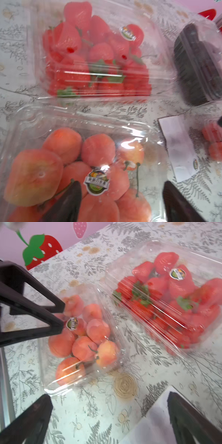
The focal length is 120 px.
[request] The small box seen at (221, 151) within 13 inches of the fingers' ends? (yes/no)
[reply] Yes.
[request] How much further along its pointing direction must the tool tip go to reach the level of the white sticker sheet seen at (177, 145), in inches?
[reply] Approximately 5.3 inches.
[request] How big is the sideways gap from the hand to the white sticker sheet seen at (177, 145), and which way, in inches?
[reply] Right 4.2 inches.
